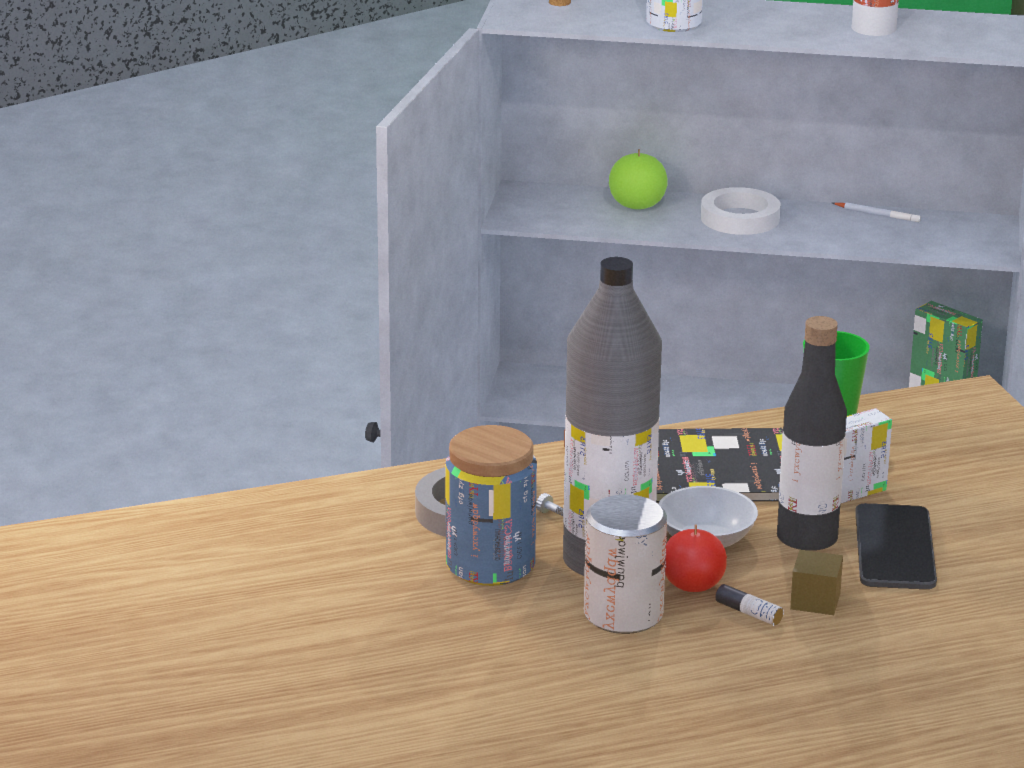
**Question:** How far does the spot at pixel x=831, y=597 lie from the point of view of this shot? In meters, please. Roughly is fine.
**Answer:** About 2.6 m.

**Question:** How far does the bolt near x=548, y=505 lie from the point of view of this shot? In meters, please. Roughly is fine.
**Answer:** About 2.7 m.

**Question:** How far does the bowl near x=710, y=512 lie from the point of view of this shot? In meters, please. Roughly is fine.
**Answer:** About 2.7 m.

